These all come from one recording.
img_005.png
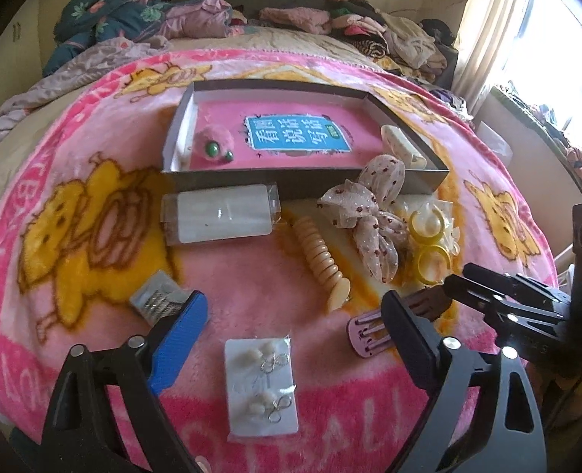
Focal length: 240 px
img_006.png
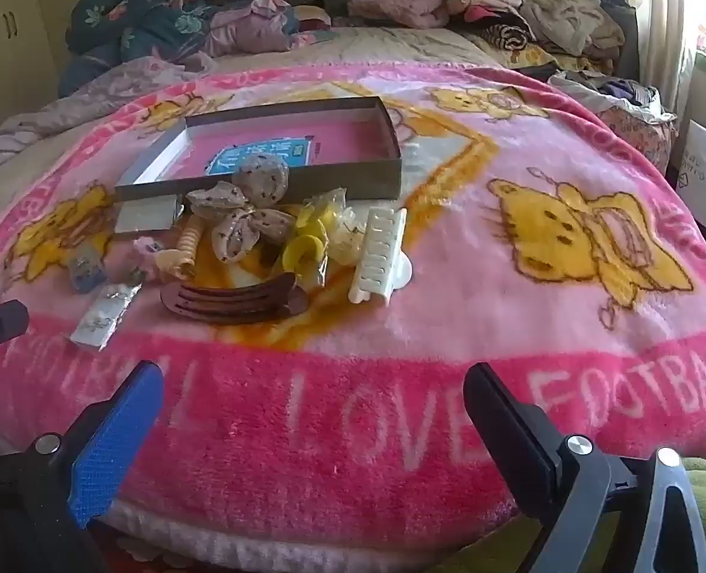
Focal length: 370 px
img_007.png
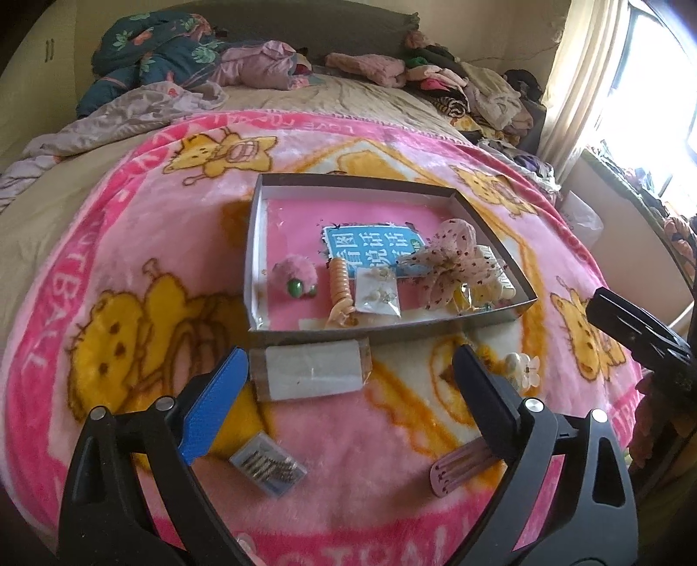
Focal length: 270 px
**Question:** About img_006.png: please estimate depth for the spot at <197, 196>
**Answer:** 11.3 inches.

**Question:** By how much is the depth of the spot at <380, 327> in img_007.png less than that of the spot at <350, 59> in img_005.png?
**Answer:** 21.2 inches.

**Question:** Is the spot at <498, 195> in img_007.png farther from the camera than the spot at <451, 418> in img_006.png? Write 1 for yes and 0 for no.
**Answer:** 1

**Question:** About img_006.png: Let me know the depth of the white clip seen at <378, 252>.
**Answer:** 10.0 inches.

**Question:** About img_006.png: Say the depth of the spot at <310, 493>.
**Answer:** 7.2 inches.

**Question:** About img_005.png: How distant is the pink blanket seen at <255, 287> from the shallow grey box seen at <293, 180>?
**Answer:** 3.4 inches.

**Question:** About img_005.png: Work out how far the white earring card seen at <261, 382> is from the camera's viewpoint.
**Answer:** 4.6 inches.

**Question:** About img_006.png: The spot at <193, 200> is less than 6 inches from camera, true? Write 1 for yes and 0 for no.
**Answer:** 0

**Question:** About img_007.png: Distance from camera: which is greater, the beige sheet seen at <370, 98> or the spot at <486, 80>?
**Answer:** The spot at <486, 80>.

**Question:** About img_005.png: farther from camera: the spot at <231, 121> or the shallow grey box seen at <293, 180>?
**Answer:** The spot at <231, 121>.

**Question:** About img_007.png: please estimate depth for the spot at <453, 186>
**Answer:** 18.9 inches.

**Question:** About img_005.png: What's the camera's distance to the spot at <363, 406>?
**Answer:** 4.9 inches.

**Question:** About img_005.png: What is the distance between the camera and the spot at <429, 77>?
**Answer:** 49.0 inches.

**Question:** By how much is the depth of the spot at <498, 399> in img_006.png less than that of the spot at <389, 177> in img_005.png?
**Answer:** 3.4 inches.

